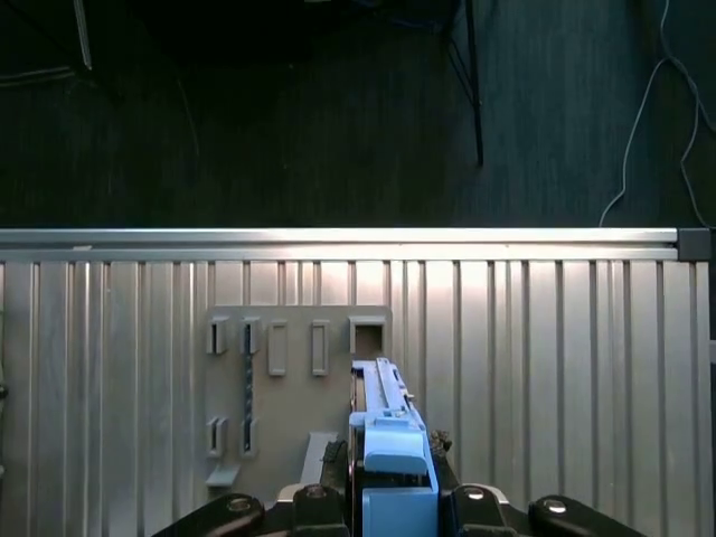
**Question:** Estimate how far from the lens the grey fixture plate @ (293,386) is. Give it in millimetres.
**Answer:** About 487 mm

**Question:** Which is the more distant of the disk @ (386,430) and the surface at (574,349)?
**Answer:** The surface at (574,349)

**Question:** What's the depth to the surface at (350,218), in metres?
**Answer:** About 1.293 m

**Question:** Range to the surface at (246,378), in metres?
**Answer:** About 0.476 m

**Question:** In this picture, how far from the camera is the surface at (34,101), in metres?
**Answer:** About 1.308 m

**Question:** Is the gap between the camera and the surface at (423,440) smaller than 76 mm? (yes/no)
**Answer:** No

